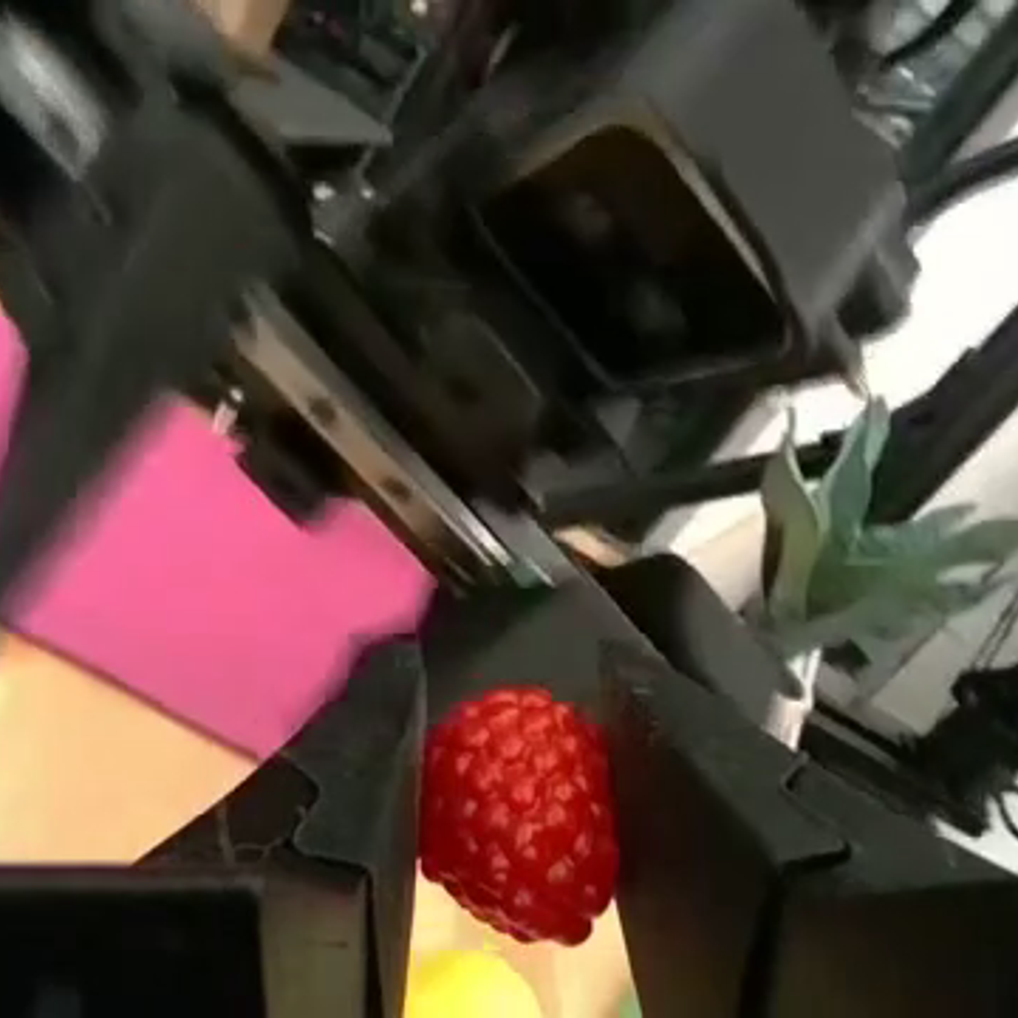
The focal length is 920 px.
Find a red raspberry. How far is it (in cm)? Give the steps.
Location: (521, 807)
Opposite edges: (518, 688), (518, 940)
Span in the image = 940 - 688 = 252 px
True span ≈ 2.4 cm
Depth = focal length · true span / span in the image = 920 · 2.4 / 252 = 8.8 cm
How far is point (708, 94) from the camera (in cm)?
12.3
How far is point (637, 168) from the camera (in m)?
0.13
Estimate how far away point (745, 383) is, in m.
0.15
